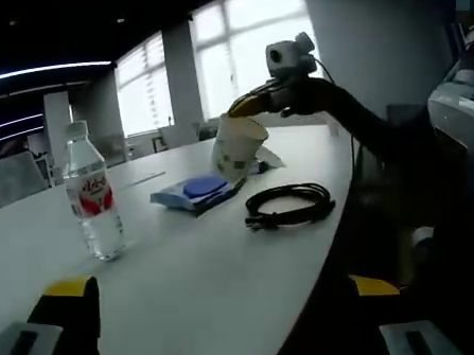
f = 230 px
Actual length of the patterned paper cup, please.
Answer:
99 mm
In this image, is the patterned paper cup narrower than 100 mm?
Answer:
yep
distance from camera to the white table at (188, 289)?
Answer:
192 mm
